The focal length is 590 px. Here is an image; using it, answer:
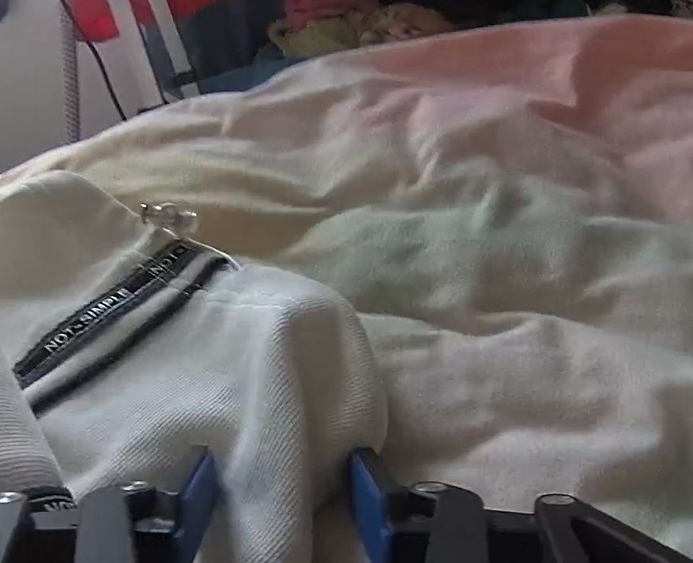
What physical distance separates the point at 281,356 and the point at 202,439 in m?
0.029

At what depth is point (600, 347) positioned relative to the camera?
173 mm

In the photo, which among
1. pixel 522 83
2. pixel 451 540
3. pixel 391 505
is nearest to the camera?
pixel 451 540

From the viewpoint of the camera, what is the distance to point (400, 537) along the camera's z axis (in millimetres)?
100

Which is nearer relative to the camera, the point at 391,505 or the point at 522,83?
the point at 391,505

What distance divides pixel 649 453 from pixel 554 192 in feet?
0.390

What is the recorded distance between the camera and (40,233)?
0.221m

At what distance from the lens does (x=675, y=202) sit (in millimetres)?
217

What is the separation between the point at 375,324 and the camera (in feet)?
0.648

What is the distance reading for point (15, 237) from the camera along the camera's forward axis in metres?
0.219

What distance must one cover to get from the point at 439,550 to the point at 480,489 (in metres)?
0.073

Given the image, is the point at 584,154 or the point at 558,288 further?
the point at 584,154

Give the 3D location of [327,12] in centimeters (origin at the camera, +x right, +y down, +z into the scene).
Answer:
(-2.7, -52.7, 106.5)

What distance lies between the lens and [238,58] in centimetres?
119.7

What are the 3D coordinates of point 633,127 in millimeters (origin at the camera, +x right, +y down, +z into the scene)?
(140, -76, 254)

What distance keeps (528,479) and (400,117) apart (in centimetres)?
18.9

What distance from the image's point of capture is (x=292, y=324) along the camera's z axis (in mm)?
154

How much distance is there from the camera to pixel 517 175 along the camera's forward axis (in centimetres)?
23.8

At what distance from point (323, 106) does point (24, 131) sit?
4.446 ft

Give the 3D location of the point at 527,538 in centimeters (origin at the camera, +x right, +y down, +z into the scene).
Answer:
(3.2, 4.3, 9.0)

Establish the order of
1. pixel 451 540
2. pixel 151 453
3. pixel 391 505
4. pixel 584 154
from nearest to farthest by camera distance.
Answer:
pixel 451 540
pixel 391 505
pixel 151 453
pixel 584 154

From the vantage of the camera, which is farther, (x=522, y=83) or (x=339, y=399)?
(x=522, y=83)

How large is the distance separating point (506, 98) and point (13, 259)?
0.780 feet
